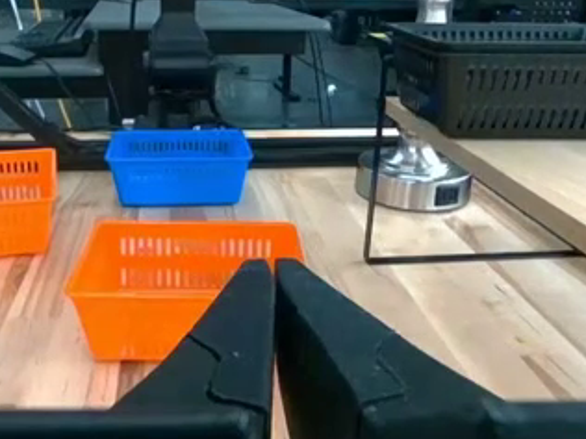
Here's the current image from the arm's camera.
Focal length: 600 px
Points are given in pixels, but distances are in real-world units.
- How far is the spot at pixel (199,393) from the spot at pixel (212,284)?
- It's about 16.3 inches.
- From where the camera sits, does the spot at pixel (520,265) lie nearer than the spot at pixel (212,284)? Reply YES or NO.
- NO.
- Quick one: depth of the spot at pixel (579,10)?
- I'd estimate 96.3 inches.
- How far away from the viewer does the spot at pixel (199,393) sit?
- 2.4 inches or so.
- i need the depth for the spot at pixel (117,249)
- Somewhere near 17.9 inches.
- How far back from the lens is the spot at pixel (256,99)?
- Looks like 127.9 inches.
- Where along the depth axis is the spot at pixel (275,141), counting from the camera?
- Somewhere near 32.2 inches.
